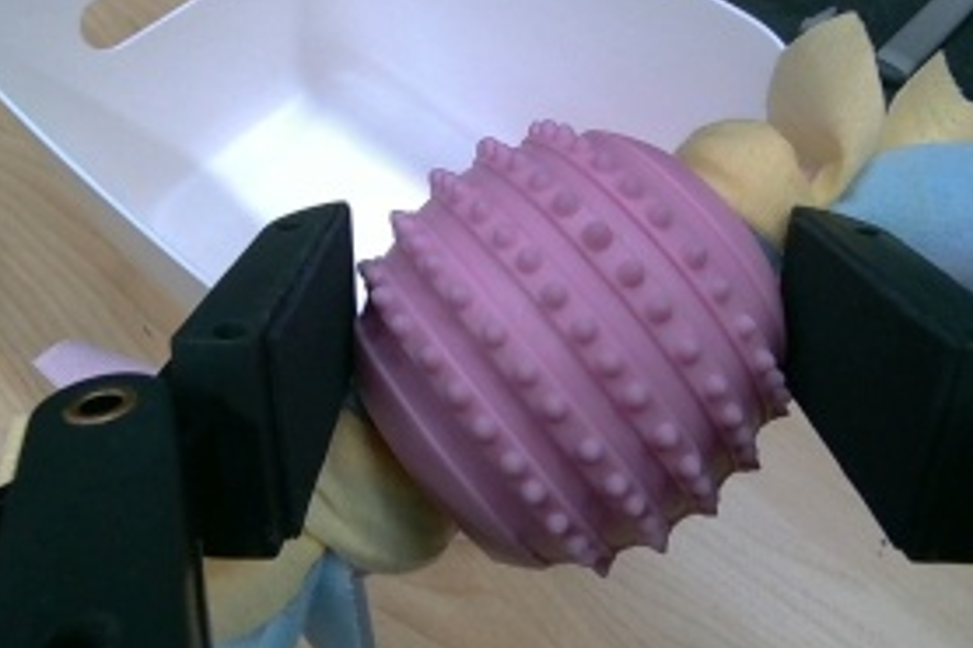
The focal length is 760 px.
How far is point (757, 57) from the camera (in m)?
0.25
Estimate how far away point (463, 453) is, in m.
0.09
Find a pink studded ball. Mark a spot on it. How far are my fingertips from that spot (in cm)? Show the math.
Where the fingertips would meet: at (566, 278), depth ~ 11.2 cm
Pink studded ball: at (572, 331), depth ~ 8.1 cm
Ahead = object depth - fingertip depth = 8.1 - 11.2 = -3.1 cm
Right of the fingertips ~ -0.2 cm
Down from the fingertips ~ 0.4 cm
Straight-line distance = sqrt(ahead**2 + right**2 + down**2) = sqrt((-3.1)**2 + (-0.2)**2 + 0.4**2) = 3.1 cm
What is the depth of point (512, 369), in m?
0.08
